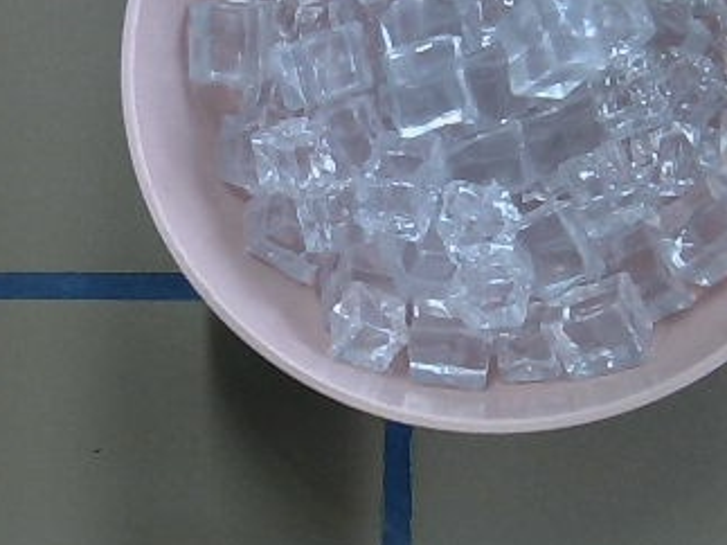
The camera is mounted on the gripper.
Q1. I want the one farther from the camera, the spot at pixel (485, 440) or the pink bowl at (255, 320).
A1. spot at pixel (485, 440)

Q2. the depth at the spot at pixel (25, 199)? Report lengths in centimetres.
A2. 39.2

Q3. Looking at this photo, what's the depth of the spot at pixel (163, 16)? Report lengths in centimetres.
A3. 30.8

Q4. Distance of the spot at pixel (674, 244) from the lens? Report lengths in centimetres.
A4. 31.1

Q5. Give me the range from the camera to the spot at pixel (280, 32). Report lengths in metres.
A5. 0.331

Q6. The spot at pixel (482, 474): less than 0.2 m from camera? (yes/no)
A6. No.

